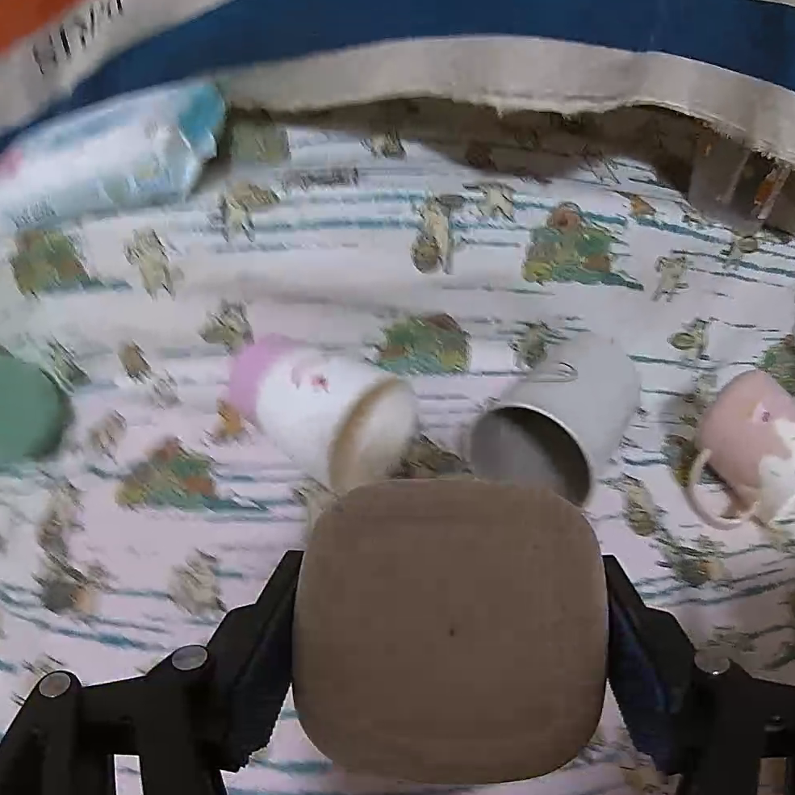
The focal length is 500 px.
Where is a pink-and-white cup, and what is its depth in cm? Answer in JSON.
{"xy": [338, 416], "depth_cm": 25.3}
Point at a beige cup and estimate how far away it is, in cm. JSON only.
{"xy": [760, 437], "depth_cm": 28.5}
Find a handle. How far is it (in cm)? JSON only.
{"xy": [701, 459], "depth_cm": 32.4}
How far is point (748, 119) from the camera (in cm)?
24.6
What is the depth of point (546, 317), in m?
0.374
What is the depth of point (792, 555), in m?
0.294
